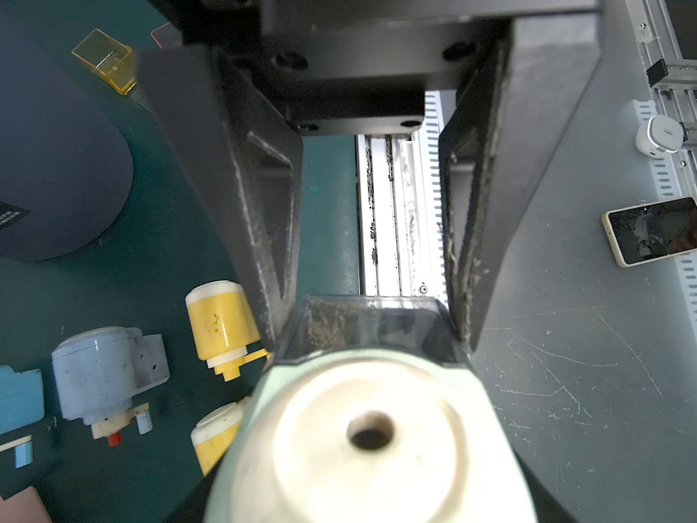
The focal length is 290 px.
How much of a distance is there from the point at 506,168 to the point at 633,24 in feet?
2.372

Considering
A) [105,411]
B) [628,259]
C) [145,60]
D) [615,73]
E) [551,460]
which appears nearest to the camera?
[145,60]

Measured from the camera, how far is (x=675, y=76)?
1.417 ft

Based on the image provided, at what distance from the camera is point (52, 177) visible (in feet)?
0.912

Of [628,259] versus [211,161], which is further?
[628,259]

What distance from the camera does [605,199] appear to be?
409 mm

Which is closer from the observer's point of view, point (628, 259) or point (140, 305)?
point (140, 305)

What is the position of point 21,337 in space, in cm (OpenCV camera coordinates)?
(-35.3, 7.7, 34.4)

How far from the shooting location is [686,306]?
38.5 centimetres

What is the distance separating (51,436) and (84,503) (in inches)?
2.84

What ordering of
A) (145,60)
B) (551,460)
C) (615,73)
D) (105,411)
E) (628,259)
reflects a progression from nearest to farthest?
(145,60) → (105,411) → (551,460) → (628,259) → (615,73)

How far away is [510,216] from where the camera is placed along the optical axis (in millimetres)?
70

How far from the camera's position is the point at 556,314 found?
37.4cm

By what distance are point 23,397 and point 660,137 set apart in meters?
0.836

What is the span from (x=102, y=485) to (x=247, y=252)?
39.2 centimetres

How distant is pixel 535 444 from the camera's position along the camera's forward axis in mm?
344

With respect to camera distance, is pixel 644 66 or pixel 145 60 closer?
pixel 145 60

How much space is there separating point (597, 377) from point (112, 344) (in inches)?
21.24

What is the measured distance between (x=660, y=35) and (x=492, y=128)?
2.413 ft

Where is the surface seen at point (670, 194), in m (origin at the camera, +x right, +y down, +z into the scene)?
(0.497, -0.097, 0.417)

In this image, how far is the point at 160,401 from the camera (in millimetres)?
338

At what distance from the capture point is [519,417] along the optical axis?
1.144ft

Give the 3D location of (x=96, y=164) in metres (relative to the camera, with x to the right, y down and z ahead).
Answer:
(-0.261, -0.095, 0.320)
